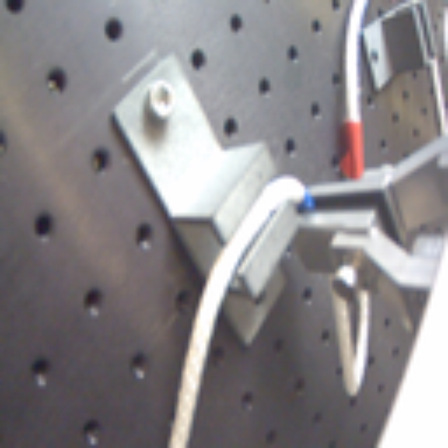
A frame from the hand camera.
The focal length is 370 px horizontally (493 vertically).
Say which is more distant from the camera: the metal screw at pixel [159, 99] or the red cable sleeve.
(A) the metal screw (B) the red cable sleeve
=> B
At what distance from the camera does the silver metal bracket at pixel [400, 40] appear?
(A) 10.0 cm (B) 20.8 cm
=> B
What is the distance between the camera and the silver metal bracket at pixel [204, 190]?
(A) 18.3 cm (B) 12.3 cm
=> B
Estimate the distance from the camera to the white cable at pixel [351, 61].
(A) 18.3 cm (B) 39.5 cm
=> A
